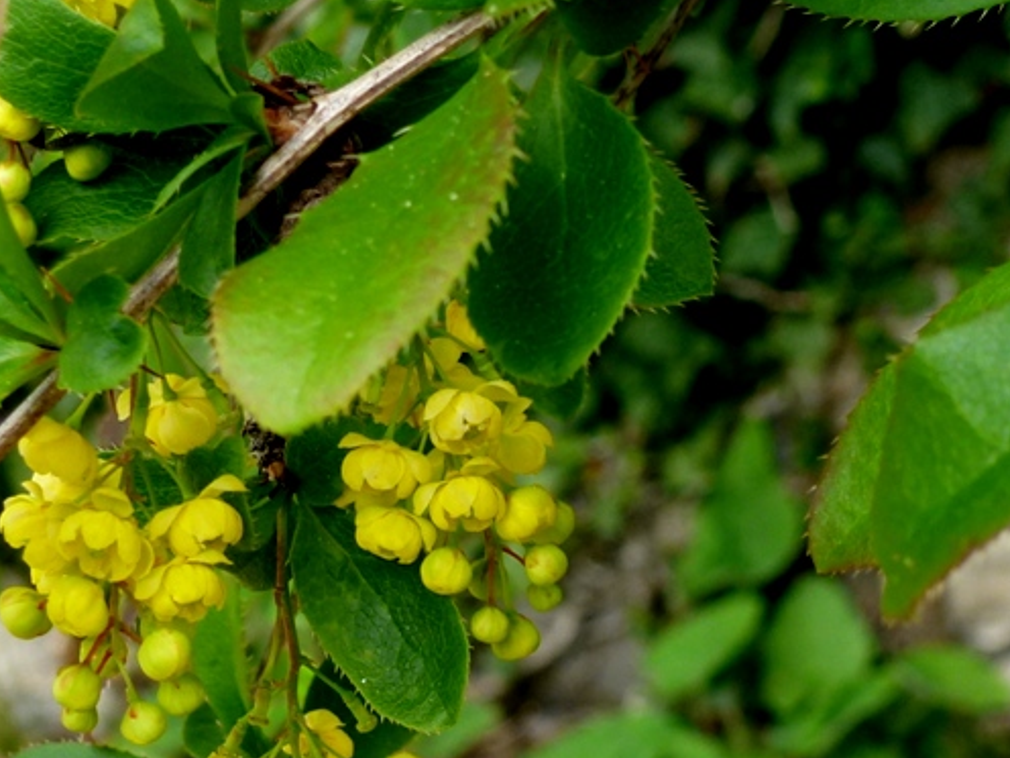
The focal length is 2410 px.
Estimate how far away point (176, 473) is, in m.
0.27
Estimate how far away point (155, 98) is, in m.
0.25
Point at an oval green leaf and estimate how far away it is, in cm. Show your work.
Position in the image: (365, 265)
Edges: (243, 402), (510, 90)
Apparent size = √((510 − 243)² + (402 − 90)²) = 411 px
True size ≈ 3.9 cm
Depth = focal length × true size ÷ apparent size = 2410 × 3.9 ÷ 411 = 22.9 cm
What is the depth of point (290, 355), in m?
0.22
